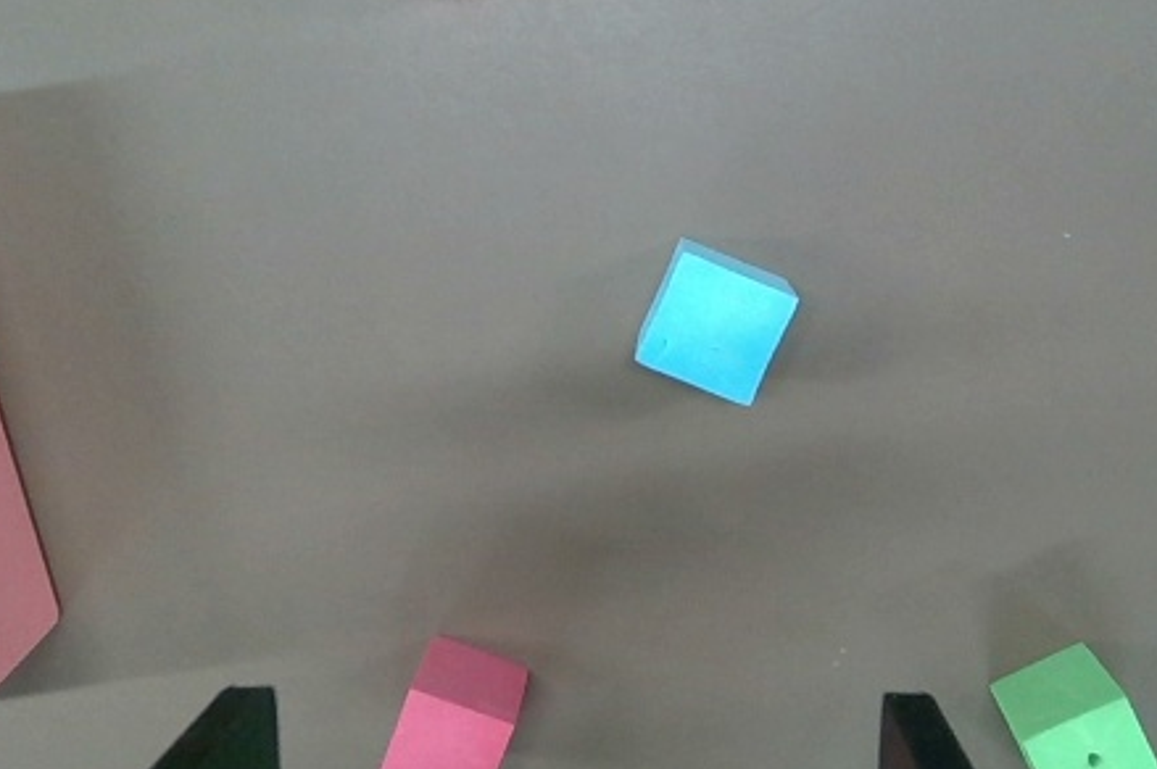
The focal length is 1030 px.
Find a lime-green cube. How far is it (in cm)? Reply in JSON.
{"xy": [1071, 715], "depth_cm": 54.2}
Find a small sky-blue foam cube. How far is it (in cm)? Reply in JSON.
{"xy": [720, 317], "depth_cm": 49.2}
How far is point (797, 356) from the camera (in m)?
0.557
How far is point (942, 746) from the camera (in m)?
0.131
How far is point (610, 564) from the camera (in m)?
0.583
